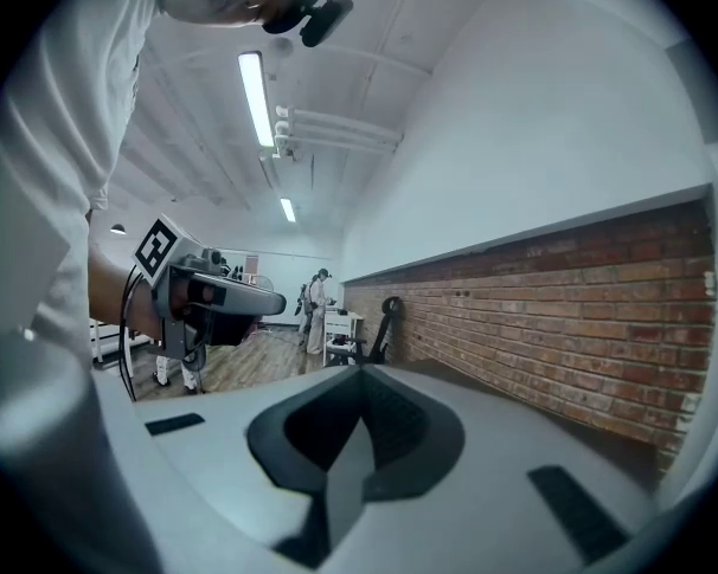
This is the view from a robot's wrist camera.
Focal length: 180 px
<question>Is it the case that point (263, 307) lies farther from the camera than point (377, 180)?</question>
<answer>nope</answer>
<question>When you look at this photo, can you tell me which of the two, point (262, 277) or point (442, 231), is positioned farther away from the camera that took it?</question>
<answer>Point (262, 277), it's more distant.</answer>
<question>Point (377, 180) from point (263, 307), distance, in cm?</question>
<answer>Roughly 262.2 centimeters in a straight line.</answer>
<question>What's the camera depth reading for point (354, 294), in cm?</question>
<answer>Estimated at 375.7 centimeters.</answer>
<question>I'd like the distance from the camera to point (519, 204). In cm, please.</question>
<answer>Looks like 49.4 centimeters.</answer>
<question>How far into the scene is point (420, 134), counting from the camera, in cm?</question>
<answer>I'd estimate 117.7 centimeters.</answer>
